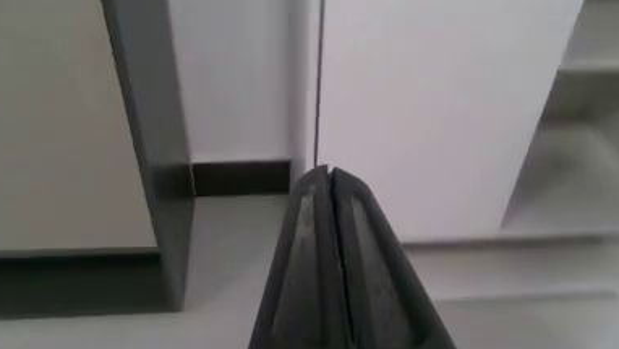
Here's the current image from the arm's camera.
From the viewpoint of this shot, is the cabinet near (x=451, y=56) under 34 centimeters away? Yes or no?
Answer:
No.
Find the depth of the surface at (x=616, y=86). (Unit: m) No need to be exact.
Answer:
Around 0.80 meters.
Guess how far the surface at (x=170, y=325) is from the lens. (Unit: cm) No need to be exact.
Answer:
Looks like 72 centimeters.
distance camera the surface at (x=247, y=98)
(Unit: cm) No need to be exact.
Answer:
About 83 centimeters.
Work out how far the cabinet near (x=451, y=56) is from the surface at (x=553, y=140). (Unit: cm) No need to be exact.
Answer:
I get 39 centimeters.
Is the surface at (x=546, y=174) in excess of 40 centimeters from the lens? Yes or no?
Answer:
Yes.
